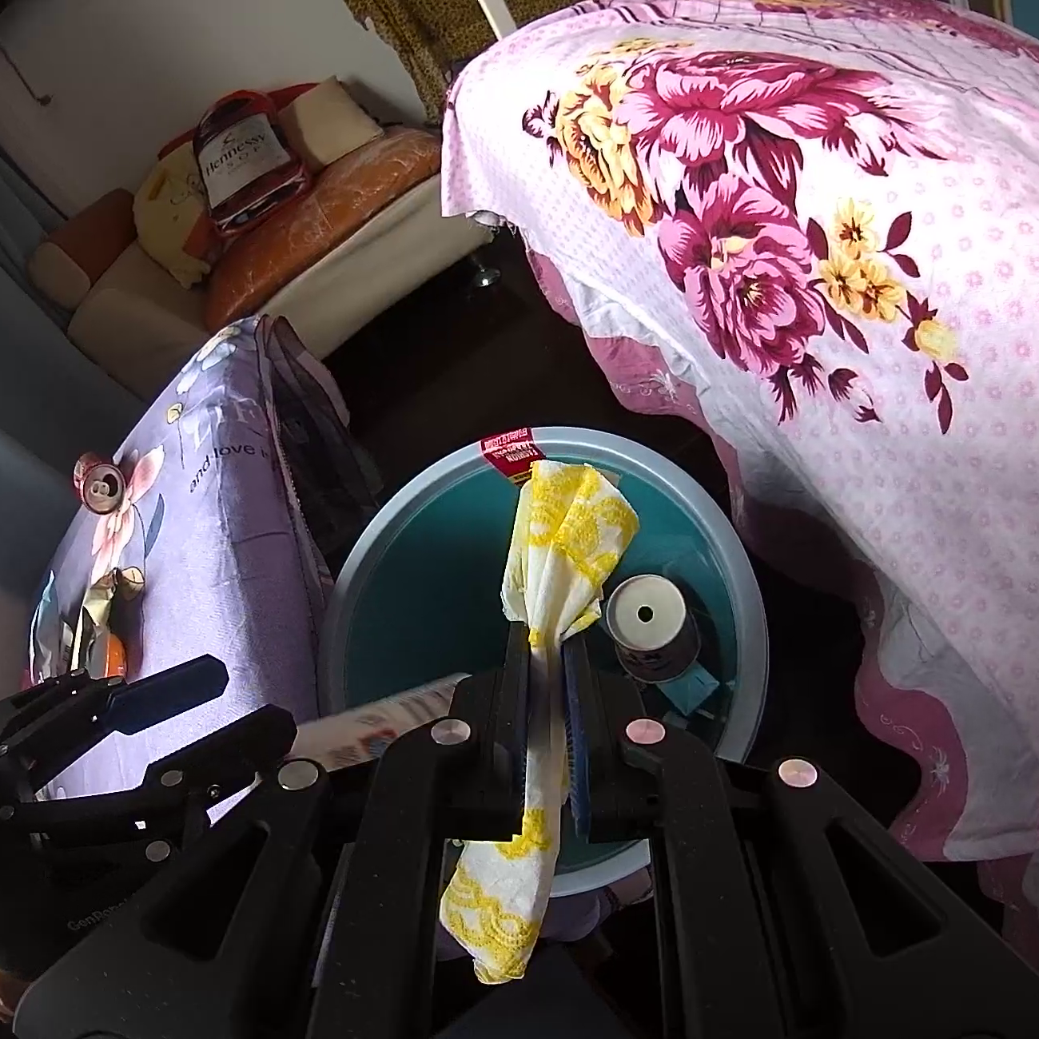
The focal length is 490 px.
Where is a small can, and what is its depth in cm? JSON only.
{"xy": [652, 629], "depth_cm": 31.0}
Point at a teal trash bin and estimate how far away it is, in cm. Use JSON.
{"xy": [416, 611], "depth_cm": 31.5}
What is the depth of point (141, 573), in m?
0.285
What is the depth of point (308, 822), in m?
0.055
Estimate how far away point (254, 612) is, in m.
0.220
